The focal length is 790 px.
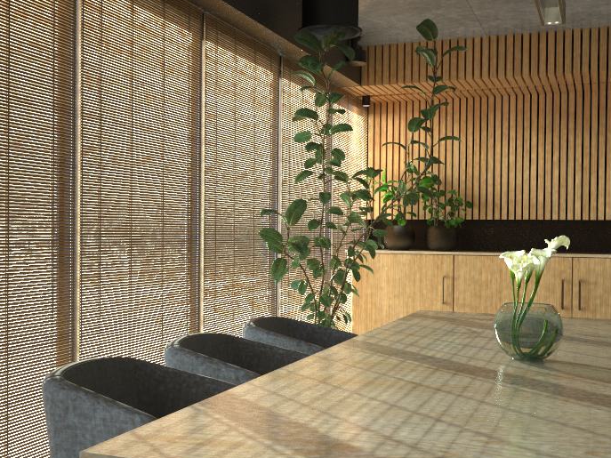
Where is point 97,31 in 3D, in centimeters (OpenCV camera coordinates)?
(-119, -113, 452)

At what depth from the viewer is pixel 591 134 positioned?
8842 mm

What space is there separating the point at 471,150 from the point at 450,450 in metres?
7.62

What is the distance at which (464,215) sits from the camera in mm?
9329

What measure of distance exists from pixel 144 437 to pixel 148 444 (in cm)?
6

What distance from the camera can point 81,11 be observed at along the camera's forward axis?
4360 mm

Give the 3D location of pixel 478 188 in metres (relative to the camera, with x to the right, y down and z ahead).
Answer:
(2.01, -0.47, 9.27)

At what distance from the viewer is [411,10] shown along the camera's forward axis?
7.20 m

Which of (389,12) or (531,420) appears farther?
(389,12)

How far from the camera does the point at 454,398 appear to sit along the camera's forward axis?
262 cm

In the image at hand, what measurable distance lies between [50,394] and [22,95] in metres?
1.70

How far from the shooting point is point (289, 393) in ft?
8.77

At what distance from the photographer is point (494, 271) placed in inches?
339

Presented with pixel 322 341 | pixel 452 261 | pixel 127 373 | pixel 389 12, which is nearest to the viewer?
pixel 127 373

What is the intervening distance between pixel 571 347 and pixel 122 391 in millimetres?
2144

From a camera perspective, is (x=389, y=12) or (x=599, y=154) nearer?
(x=389, y=12)

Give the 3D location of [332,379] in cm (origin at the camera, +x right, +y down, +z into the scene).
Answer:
(10, 56, 294)

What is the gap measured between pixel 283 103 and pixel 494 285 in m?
3.19

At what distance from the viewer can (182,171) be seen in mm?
5713

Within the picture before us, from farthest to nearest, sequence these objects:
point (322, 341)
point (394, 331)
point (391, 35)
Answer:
point (391, 35) → point (322, 341) → point (394, 331)

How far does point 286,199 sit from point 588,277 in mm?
3367

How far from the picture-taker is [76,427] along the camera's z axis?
112 inches

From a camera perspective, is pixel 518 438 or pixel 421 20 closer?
pixel 518 438
